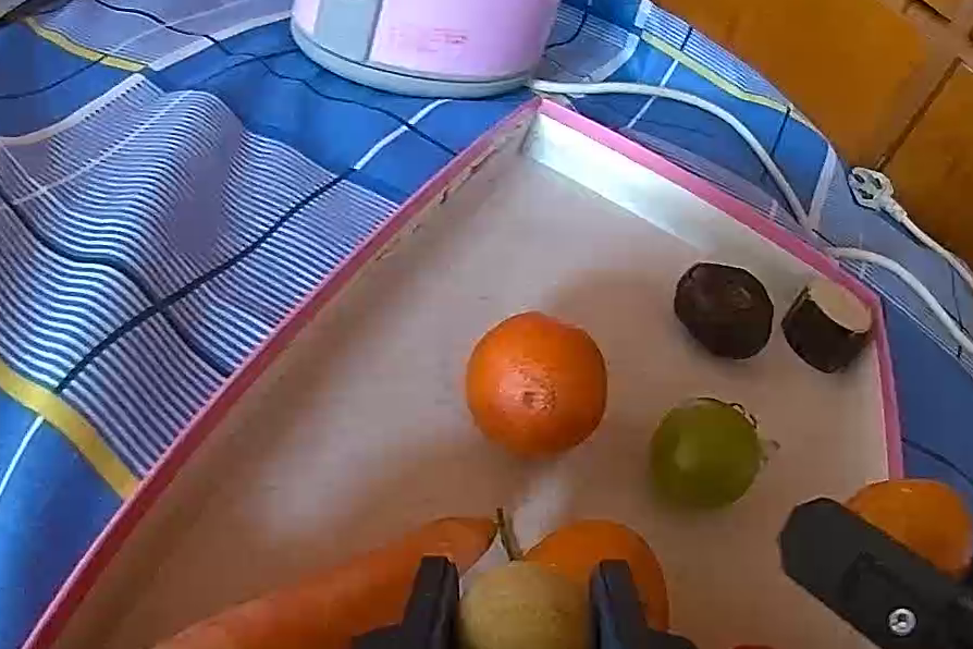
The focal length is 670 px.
(1) Across, is the orange seen at (x=534, y=372) bigger than 9 cm?
[A] No
[B] Yes
Solution: A
(2) How long would a straight line from the green fruit seen at (x=710, y=456) to the orange seen at (x=534, y=372) be?
[A] 5.7 cm
[B] 11.3 cm
[C] 22.2 cm
[D] 43.6 cm
Solution: A
(3) Compared to 2 cm, is the dark wrinkled fruit seen at (x=722, y=304) wider?
[A] Yes
[B] No
Solution: A
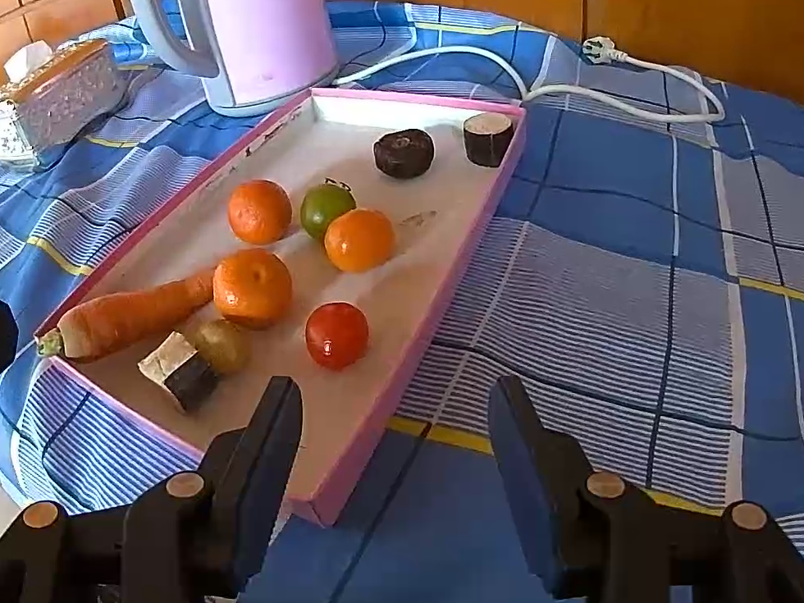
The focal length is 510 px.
(4) Across, is the red tomato bigger than 4 cm?
[A] No
[B] Yes
Solution: A
(5) How long would a straight line from the red tomato seen at (x=338, y=326) to the carrot seen at (x=101, y=326) be?
[A] 11.8 cm
[B] 6.5 cm
[C] 3.6 cm
Solution: A
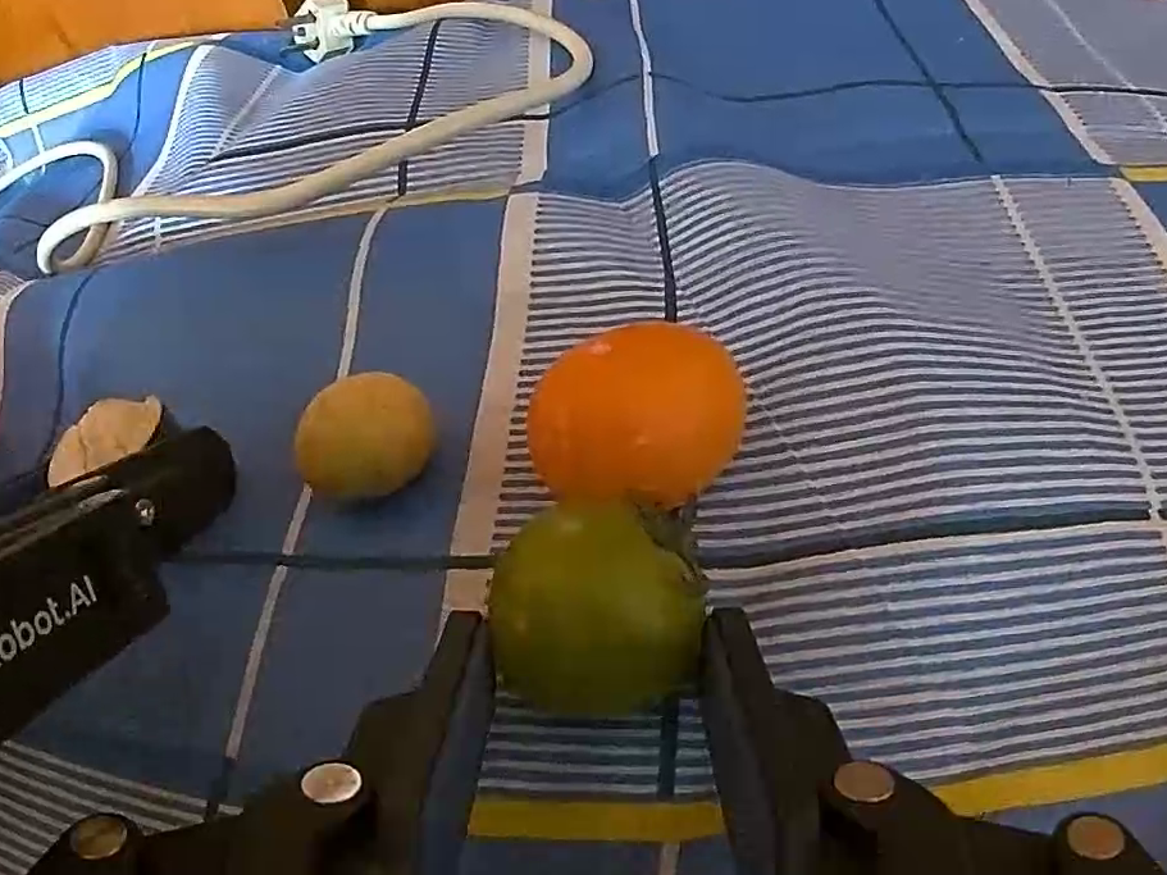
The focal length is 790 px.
(6) Across, is the green fruit seen at (x=593, y=589) bigger than 6 cm?
[A] No
[B] Yes
Solution: A
(7) How long would a straight line from the green fruit seen at (x=593, y=589) to the orange fruit seen at (x=643, y=410) be?
Solution: 3.4 cm
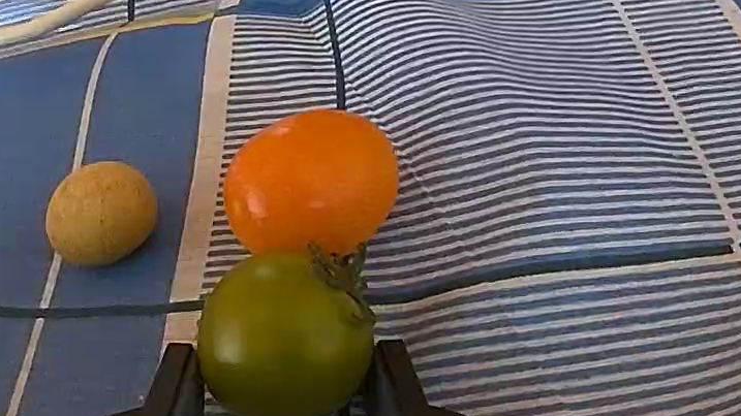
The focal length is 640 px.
(8) Across, is the green tomato seen at (x=282, y=334) bigger than 2 cm?
[A] Yes
[B] No
Solution: A
(9) How long would a straight line from the orange tomato seen at (x=316, y=176) to the green tomato seen at (x=282, y=334) be?
[A] 14.7 cm
[B] 3.7 cm
[C] 5.9 cm
[D] 9.3 cm
Solution: B
